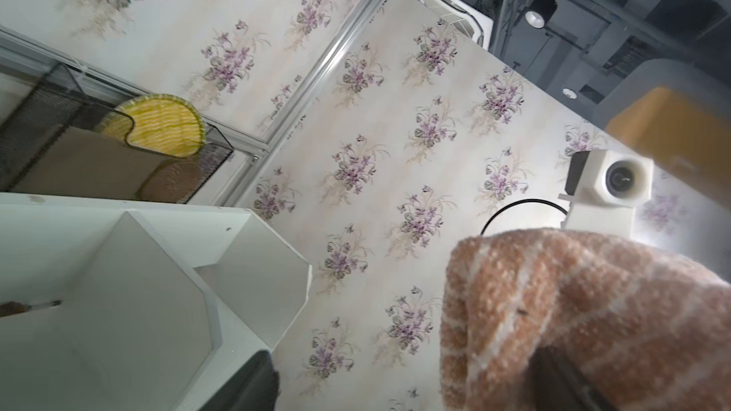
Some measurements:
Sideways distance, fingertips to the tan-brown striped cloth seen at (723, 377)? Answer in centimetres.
The off-center distance of the tan-brown striped cloth seen at (723, 377) from the gripper centerline is 7.6 centimetres right.
